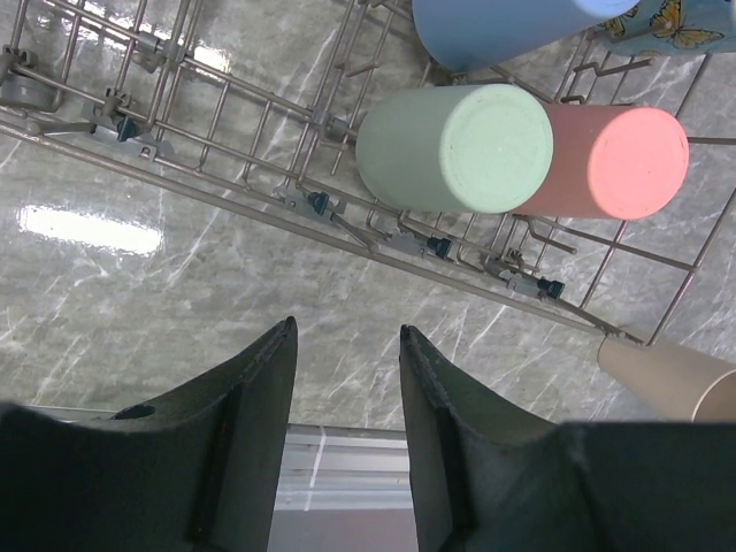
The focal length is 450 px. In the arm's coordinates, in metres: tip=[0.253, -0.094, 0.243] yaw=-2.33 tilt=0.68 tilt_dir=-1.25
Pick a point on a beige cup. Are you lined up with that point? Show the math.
Beige cup: pixel (685, 384)
Where the gripper would land, going straight down: (258, 221)
Offset right in the picture ≈ 0.377 m
Offset up in the picture ≈ -0.158 m
Picture right, in the arm's axes = (cos(yaw), sin(yaw)) = (cos(-2.33), sin(-2.33)) = (-0.688, -0.725)
Picture up, in the arm's axes = (-sin(yaw), cos(yaw)) = (0.725, -0.688)
Move = offset right · picture right + offset up · picture up = 0.377 · (-0.688, -0.725) + (-0.158) · (0.725, -0.688) = (-0.374, -0.165) m
New position = tip + move = (0.253, -0.094) + (-0.374, -0.165) = (-0.121, -0.259) m
Distance to move = √((-0.374)² + (-0.165)²) = 0.409 m
Lined up (within 0.02 m)? 0.409 ≥ 0.02, so no
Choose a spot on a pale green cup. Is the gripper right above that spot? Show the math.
Pale green cup: pixel (449, 148)
Where the gripper would land, going straight down: (258, 221)
Offset right in the picture ≈ 0.069 m
Offset up in the picture ≈ 0.058 m
Picture right, in the arm's axes = (cos(yaw), sin(yaw)) = (cos(-2.33), sin(-2.33)) = (-0.688, -0.725)
Picture up, in the arm's axes = (-sin(yaw), cos(yaw)) = (0.725, -0.688)
Move = offset right · picture right + offset up · picture up = 0.069 · (-0.688, -0.725) + 0.058 · (0.725, -0.688) = (-0.005, -0.090) m
New position = tip + move = (0.253, -0.094) + (-0.005, -0.090) = (0.248, -0.184) m
Distance to move = √((-0.005)² + (-0.090)²) = 0.090 m
Lined up (within 0.02 m)? 0.090 ≥ 0.02, so no
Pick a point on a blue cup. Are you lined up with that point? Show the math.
Blue cup: pixel (468, 35)
Where the gripper would land, going straight down: (258, 221)
Offset right in the picture ≈ 0.120 m
Offset up in the picture ≈ 0.123 m
Picture right, in the arm's axes = (cos(yaw), sin(yaw)) = (cos(-2.33), sin(-2.33)) = (-0.688, -0.725)
Picture up, in the arm's axes = (-sin(yaw), cos(yaw)) = (0.725, -0.688)
Move = offset right · picture right + offset up · picture up = 0.120 · (-0.688, -0.725) + 0.123 · (0.725, -0.688) = (0.007, -0.172) m
New position = tip + move = (0.253, -0.094) + (0.007, -0.172) = (0.260, -0.266) m
Distance to move = √(0.007² + (-0.172)²) = 0.172 m
Lined up (within 0.02 m)? 0.172 ≥ 0.02, so no
